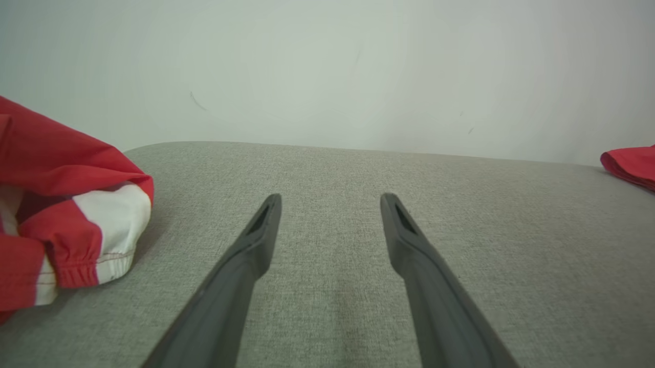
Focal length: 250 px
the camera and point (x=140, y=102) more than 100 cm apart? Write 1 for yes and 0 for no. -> 0
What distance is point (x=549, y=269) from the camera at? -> Point (x=549, y=269) appears at a camera distance of 16.6 cm.
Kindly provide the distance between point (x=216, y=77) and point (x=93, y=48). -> Point (x=216, y=77) and point (x=93, y=48) sit about 22.0 cm from each other.
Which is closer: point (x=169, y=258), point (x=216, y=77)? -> Point (x=169, y=258) and point (x=216, y=77) differ in depth, and the closer of them is point (x=169, y=258).
